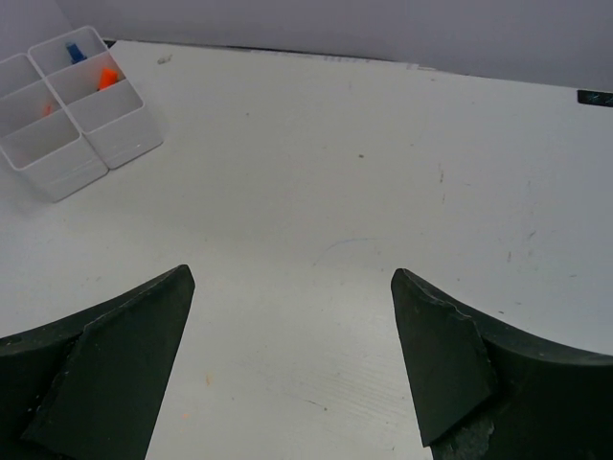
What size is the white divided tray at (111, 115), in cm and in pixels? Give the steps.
Actual span: about 19.8 cm
Opposite edges: (57, 36), (138, 155)
Apparent span = sqrt((138 - 57)^2 + (155 - 36)^2) = 144 px
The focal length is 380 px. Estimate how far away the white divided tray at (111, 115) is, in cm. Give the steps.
Depth = focal length * actual span / apparent span = 380 * 19.8 / 144 = 52.2 cm
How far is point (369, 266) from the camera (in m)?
0.425
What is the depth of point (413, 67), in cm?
62.9
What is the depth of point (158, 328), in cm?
11.8
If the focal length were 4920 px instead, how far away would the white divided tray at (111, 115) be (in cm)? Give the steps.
Depth = focal length * actual span / apparent span = 4920 * 19.8 / 144 = 676.5 cm
